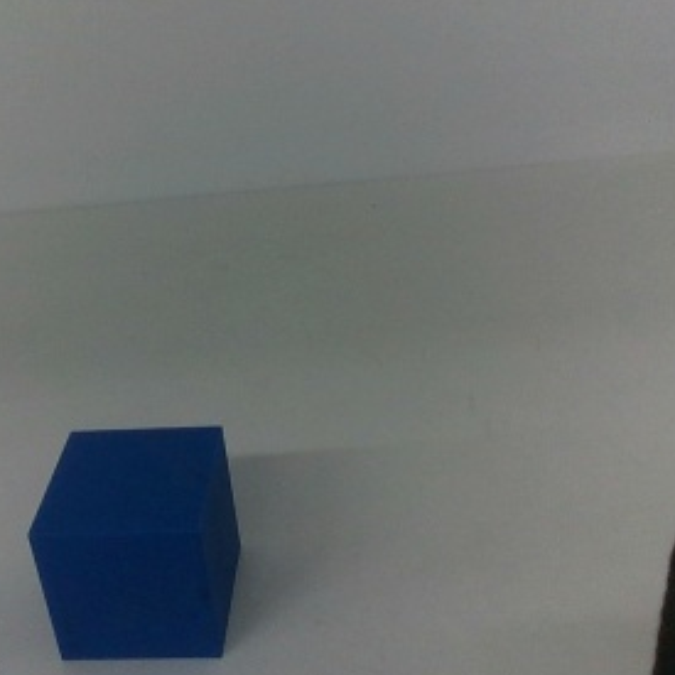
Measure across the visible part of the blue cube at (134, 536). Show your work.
Actual size ≈ 6.7 cm
Endpoints: (132, 431), (137, 657)
Size in the image = √((137 − 132)² + (657 − 431)²) = 226 px
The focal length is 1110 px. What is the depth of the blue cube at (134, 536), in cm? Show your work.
Depth = focal length × actual size / size in the image = 1110 × 6.7 / 226 = 32.9 cm
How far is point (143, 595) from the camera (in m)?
0.32
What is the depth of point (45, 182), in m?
0.64
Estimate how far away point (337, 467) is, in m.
0.41
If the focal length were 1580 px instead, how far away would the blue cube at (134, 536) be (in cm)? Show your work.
Depth = focal length × actual size / size in the image = 1580 × 6.7 / 226 = 46.8 cm
